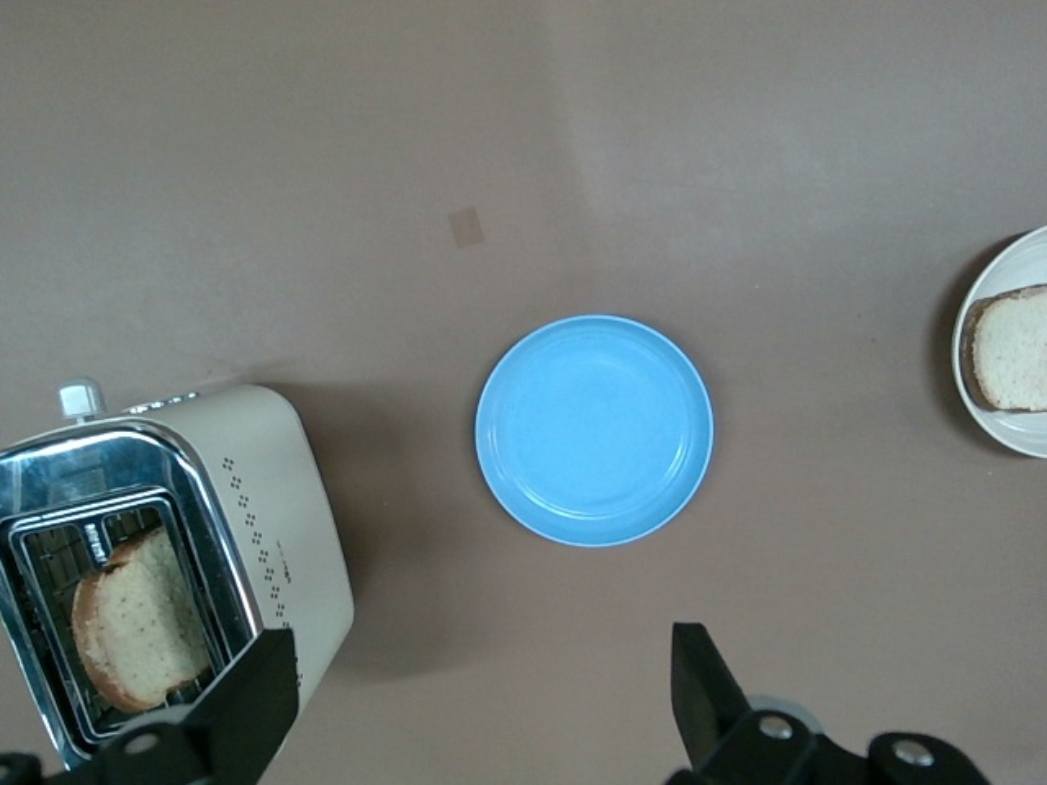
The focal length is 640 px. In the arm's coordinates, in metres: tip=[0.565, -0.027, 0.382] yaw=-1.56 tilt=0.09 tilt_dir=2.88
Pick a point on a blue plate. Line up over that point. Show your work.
Blue plate: at (596, 429)
Spot straight below the gripper: (527, 395)
Offset right in the image ≈ 0.060 m
Offset up in the image ≈ -0.031 m
Image right, in the arm's axes = (cos(yaw), sin(yaw)) = (cos(-1.56), sin(-1.56)) = (0.011, -1.000)
Image up, in the arm's axes = (-sin(yaw), cos(yaw)) = (1.000, 0.011)
Move = offset right * image right + offset up * image up = 0.060 * (0.011, -1.000) + (-0.031) * (1.000, 0.011) = (-0.030, -0.060) m
Goal = tip + move = (0.565, -0.027) + (-0.030, -0.060) = (0.535, -0.087) m
Length of the move = sqrt((-0.030)^2 + (-0.060)^2) = 0.067 m
Lined up before moving (within 0.02 m)? 0.067 >= 0.02, so no
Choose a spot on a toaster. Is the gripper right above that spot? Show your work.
Toaster: at (280, 491)
Spot straight below the gripper: (527, 395)
Offset right in the image ≈ -0.181 m
Offset up in the image ≈ -0.054 m
Image right, in the arm's axes = (cos(yaw), sin(yaw)) = (cos(-1.56), sin(-1.56)) = (0.011, -1.000)
Image up, in the arm's axes = (-sin(yaw), cos(yaw)) = (1.000, 0.011)
Move = offset right * image right + offset up * image up = -0.181 * (0.011, -1.000) + (-0.054) * (1.000, 0.011) = (-0.056, 0.180) m
Goal = tip + move = (0.565, -0.027) + (-0.056, 0.180) = (0.509, 0.153) m
Length of the move = sqrt((-0.056)^2 + 0.180^2) = 0.189 m
Lined up (within 0.02 m)? 0.189 >= 0.02, so no
